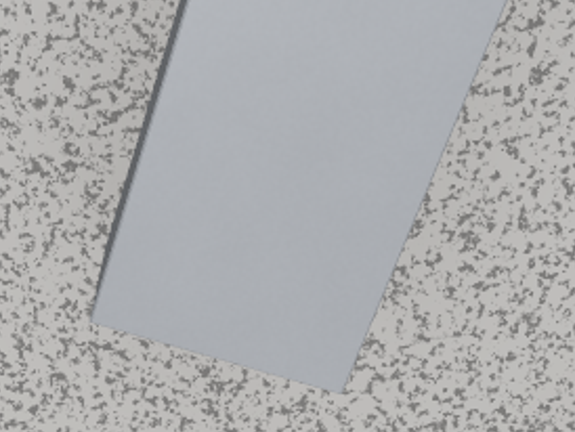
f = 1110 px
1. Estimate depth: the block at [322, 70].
~15.7 cm
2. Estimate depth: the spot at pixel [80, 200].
~19.6 cm
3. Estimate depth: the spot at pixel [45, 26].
~18.6 cm
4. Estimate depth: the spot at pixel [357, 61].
~15.7 cm
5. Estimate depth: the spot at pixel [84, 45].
~18.7 cm
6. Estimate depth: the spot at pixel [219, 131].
~15.9 cm
